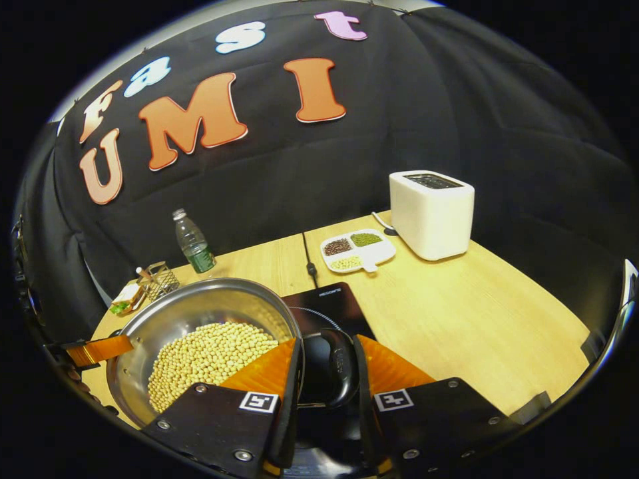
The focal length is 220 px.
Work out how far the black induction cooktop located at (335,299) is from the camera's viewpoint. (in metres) Looks like 0.305 m.
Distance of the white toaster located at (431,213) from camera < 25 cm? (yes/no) No.
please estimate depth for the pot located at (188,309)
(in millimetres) Around 250 mm.
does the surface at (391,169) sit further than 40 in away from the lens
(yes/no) No.
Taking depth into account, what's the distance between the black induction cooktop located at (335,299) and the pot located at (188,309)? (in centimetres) About 22.1 cm, straight-line.
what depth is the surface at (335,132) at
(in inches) The depth is 24.8 in.
